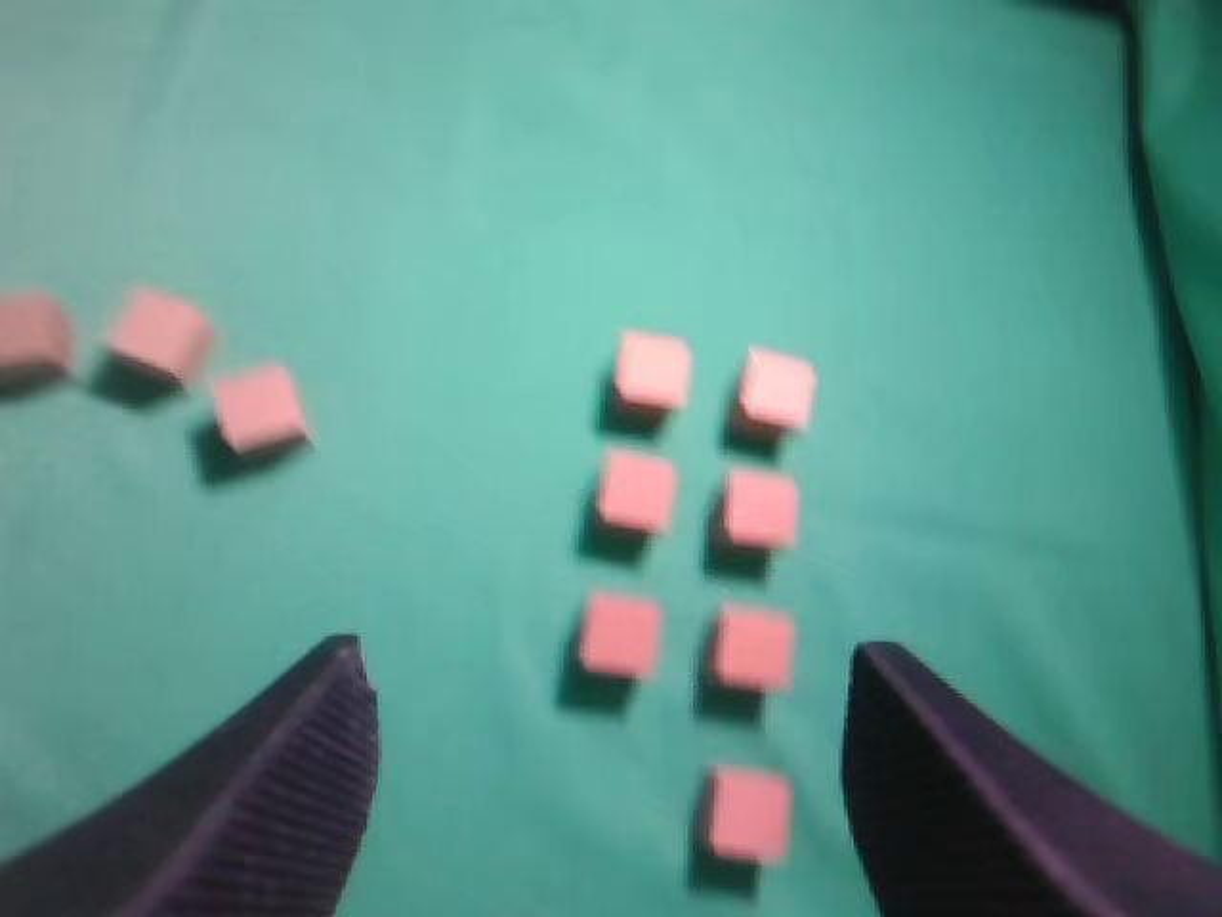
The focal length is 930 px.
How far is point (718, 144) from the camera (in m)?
0.492
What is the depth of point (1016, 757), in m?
0.087
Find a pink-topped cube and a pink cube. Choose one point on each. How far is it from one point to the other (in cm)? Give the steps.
Pink-topped cube: pixel (638, 488), depth ≈ 40.1 cm
Pink cube: pixel (621, 631), depth ≈ 37.8 cm
Offset across the image ≈ 5.7 cm
Depth offset = 40.1 - 37.8 = 2.3 cm
Distance = √(offset across the image² + depth offset²) = √(5.7² + 2.3²) = 6.1 cm
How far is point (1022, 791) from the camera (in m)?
0.081
